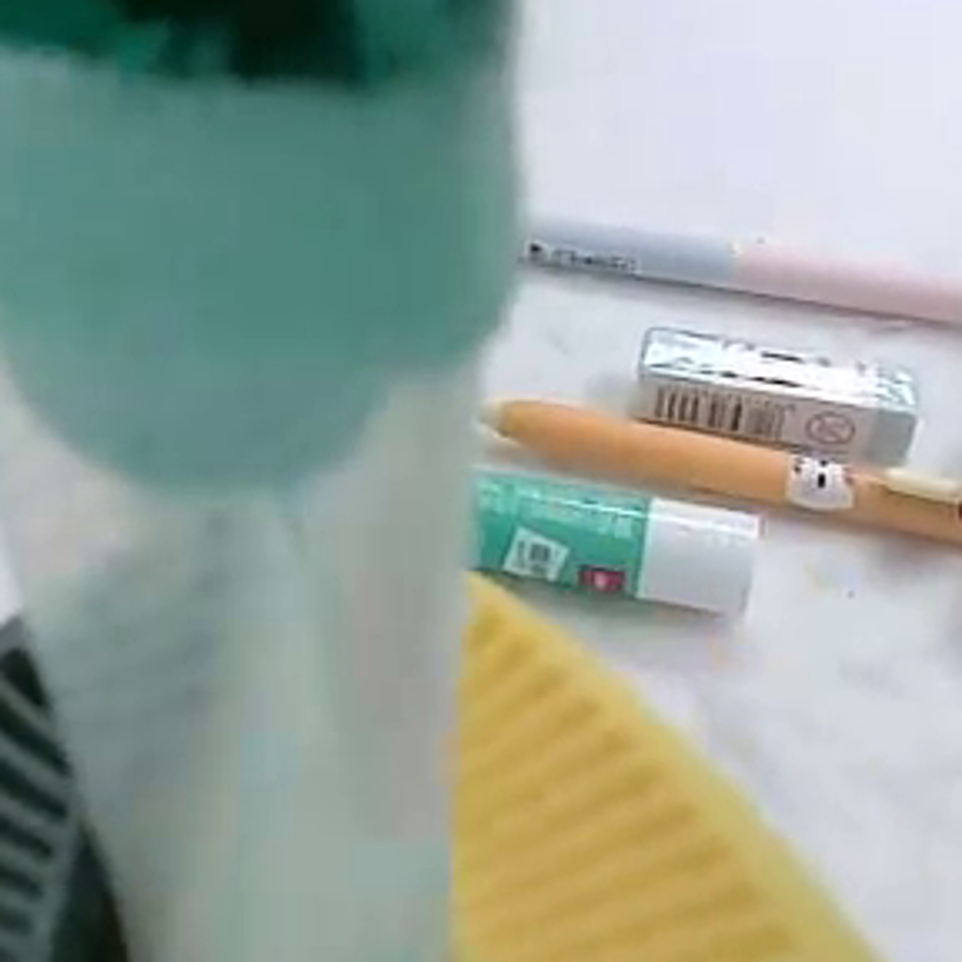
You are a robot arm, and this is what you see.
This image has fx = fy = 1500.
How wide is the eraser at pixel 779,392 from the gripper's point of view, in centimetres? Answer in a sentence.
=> The physical width of the eraser at pixel 779,392 comes out to 2.1 cm.
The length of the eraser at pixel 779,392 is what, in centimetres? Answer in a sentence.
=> A ruler laid along the eraser at pixel 779,392 would read about 6.0 cm.
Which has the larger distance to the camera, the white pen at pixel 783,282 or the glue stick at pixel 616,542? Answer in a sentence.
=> Checking the white pen at pixel 783,282 against the glue stick at pixel 616,542, the farther from the camera turns out to be the white pen.
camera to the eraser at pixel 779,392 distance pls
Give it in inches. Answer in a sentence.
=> Seen from the camera, the eraser at pixel 779,392 lies at a depth of 12.9 in.
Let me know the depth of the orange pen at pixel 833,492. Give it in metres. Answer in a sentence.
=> The orange pen at pixel 833,492 sits 0.317 m from the camera.
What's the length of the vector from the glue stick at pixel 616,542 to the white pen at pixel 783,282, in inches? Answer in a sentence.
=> Going straight from the glue stick at pixel 616,542 to the white pen at pixel 783,282 covers 4.2 in.
